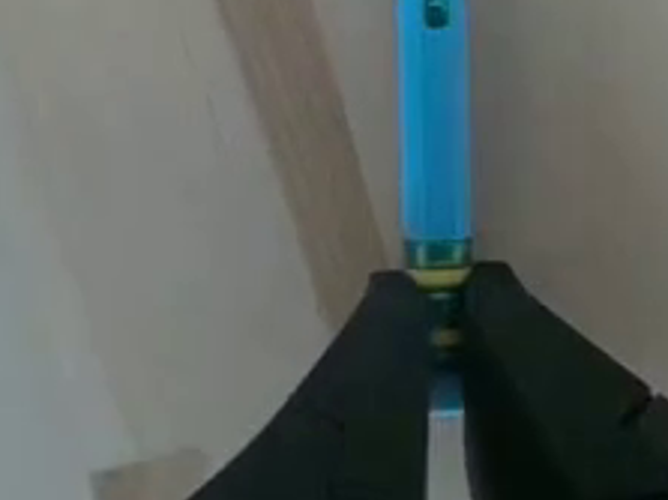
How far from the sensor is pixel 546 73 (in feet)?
0.251

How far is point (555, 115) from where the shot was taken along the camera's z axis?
0.252 feet

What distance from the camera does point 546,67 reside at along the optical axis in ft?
0.250

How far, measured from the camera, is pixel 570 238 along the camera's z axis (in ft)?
0.258

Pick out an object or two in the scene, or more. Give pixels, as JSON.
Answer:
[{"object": "gold band", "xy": [435, 276]}]

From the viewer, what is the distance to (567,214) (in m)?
0.078
